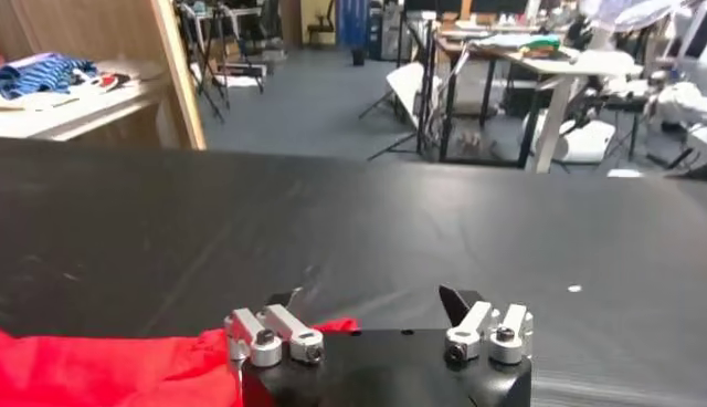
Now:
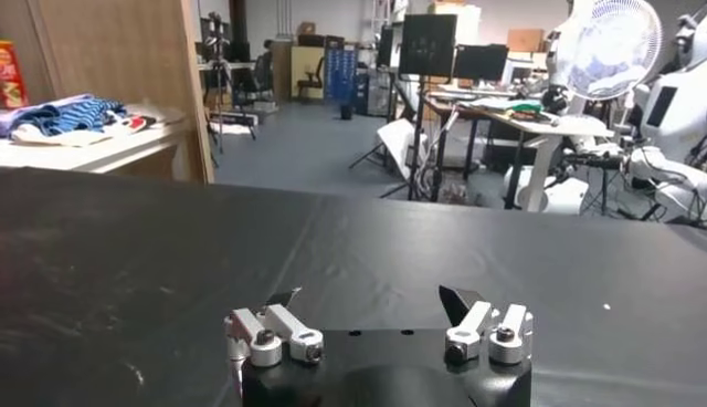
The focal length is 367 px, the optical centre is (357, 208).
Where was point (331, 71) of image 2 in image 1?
[343, 13]
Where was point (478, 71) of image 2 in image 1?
[497, 3]
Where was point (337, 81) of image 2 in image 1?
[349, 23]
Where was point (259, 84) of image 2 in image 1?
[266, 31]
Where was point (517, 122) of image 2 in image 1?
[530, 61]
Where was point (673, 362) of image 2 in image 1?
[637, 362]
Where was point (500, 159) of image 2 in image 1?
[521, 103]
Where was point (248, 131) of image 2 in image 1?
[255, 82]
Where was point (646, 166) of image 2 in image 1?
[675, 107]
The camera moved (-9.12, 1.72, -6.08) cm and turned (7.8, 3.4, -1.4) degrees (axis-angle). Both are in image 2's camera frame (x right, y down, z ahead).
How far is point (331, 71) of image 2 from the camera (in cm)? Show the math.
Match in image 1: (343, 13)
Lens distortion: small
Without the rotation = (343, 13) rotated by (-7.8, -3.4, 1.4) degrees = (326, 72)
Disparity in x = 326 − 331 = -5 px, too small to triangulate
Depth ≈ 682.4 cm
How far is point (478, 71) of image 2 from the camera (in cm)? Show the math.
Match in image 1: (497, 3)
Lens distortion: small
Without the rotation = (497, 3) rotated by (-7.8, -3.4, 1.4) degrees = (469, 70)
Disparity in x = 469 − 478 = -9 px, too small to triangulate
Depth ≈ 357.5 cm
